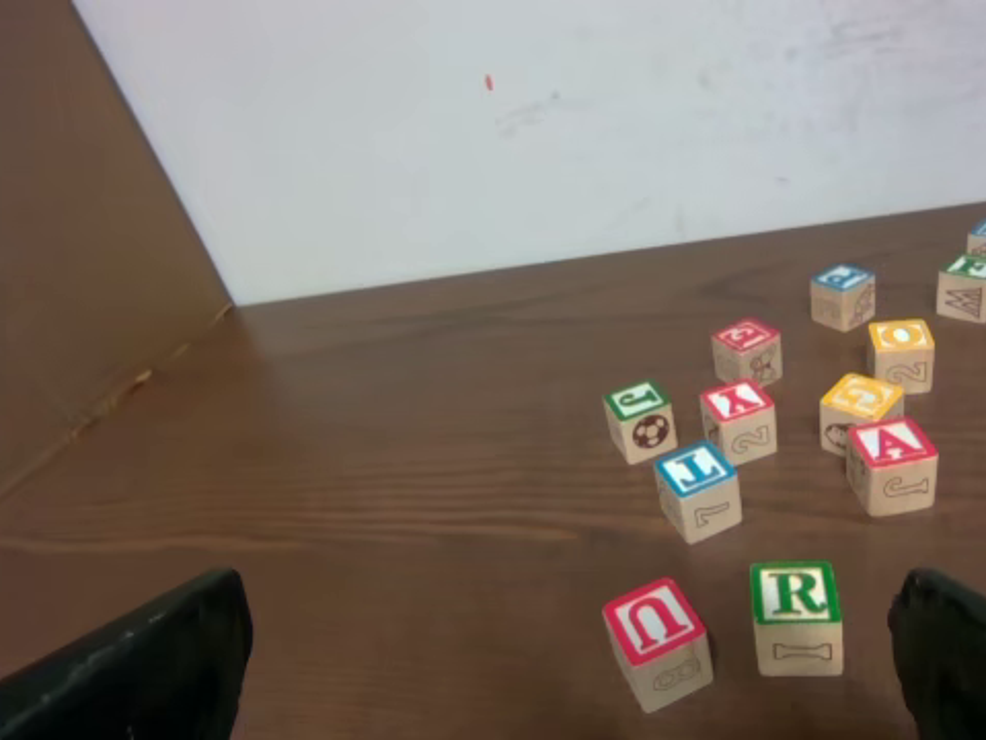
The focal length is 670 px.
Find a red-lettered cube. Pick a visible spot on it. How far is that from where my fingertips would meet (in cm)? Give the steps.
Where the fingertips would meet: pixel (559, 607), depth ≈ 9.5 cm
Red-lettered cube: pixel (654, 625), depth ≈ 24.3 cm
Ahead = object depth - fingertip depth = 24.3 - 9.5 = 14.8 cm
Right of the fingertips ≈ 3.3 cm
Down from the fingertips ≈ 5.9 cm
Distance = √(ahead² + right² + down²) = √(14.8² + 3.3² + 5.9²) = 16.3 cm
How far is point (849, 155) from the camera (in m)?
0.544
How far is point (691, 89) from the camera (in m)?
0.537
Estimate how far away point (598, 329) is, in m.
0.505
